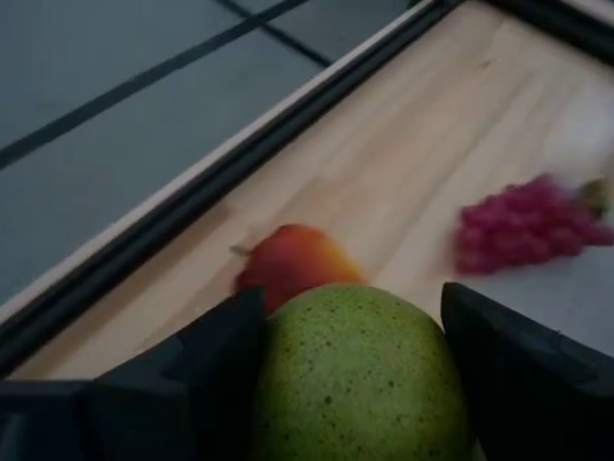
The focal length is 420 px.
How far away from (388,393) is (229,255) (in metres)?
0.235

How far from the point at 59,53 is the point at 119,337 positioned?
1808mm

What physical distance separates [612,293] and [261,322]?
1.164ft

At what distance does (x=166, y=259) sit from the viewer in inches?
11.60

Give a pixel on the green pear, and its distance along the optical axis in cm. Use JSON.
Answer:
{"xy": [356, 372], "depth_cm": 8.3}

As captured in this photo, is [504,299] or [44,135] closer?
[504,299]

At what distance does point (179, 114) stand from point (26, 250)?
27.56 inches

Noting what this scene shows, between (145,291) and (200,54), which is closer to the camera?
(145,291)

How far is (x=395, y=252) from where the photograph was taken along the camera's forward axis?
0.326m

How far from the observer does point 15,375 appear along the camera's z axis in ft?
0.790

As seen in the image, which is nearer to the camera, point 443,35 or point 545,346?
point 545,346

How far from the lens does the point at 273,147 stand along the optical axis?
1.188 feet

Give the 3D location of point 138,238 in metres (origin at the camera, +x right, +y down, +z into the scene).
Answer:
(-0.115, 0.006, 0.286)

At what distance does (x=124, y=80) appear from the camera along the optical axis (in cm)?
162.5

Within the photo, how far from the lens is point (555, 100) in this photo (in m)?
0.472

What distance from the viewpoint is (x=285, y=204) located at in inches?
13.27

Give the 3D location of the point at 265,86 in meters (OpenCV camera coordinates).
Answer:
(-0.173, -0.601, 1.742)

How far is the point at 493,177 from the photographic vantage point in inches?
15.26
